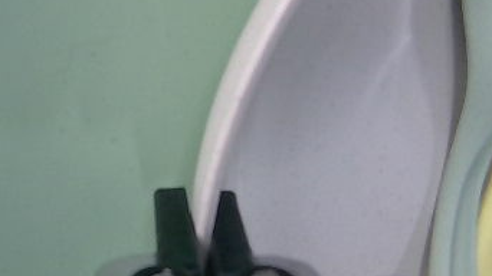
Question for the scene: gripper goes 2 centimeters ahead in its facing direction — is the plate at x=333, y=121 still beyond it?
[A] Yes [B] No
[A] Yes
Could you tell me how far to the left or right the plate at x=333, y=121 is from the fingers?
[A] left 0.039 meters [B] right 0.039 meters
[B] right 0.039 meters
